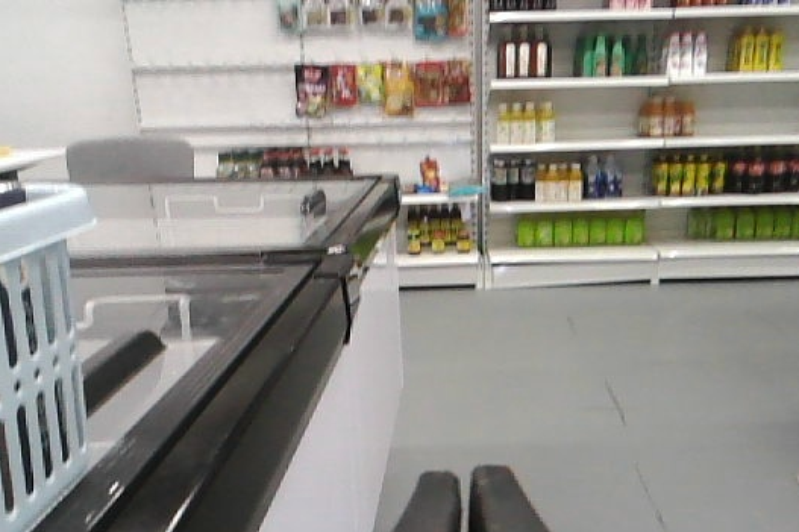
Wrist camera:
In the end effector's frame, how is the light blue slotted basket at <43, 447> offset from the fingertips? 20.1 centimeters left, 11.6 centimeters down, 22.2 centimeters forward.
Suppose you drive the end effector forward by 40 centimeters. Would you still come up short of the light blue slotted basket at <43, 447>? No
